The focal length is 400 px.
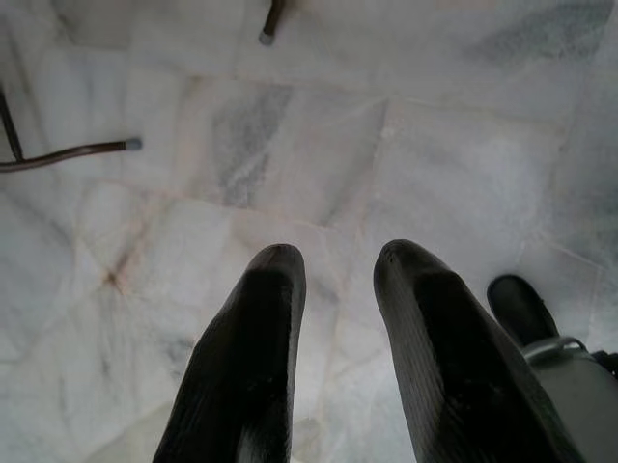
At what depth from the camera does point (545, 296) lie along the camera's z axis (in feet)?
1.988

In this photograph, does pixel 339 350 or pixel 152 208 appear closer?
pixel 339 350

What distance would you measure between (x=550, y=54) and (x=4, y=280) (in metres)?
1.340

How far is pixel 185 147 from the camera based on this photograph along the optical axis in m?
0.838

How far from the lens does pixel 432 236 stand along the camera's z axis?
661 millimetres

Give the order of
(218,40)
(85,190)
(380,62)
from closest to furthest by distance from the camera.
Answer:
(380,62), (218,40), (85,190)

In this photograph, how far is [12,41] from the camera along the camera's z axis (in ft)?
3.272

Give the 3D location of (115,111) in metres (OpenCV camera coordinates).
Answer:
(-0.457, -0.280, 0.899)

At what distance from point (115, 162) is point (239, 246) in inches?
14.98

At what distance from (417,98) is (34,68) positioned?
3.115 ft

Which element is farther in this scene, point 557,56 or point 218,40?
point 218,40

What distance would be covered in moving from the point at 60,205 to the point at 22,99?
29.8 cm

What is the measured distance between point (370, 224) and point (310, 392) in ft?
1.119

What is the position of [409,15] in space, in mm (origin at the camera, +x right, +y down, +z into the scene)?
(165, -370, 663)

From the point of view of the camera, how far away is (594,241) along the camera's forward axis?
0.582 m

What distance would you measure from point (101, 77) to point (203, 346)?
102.8cm

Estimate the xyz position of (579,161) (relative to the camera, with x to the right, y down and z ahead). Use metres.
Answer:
(0.402, -0.107, 0.586)

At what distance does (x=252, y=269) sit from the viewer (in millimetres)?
93

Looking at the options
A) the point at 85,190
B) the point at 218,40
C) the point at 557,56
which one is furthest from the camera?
the point at 85,190

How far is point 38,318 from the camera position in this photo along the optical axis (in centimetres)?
101.0

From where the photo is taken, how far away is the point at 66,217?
3.147 feet

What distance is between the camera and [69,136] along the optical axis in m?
0.945
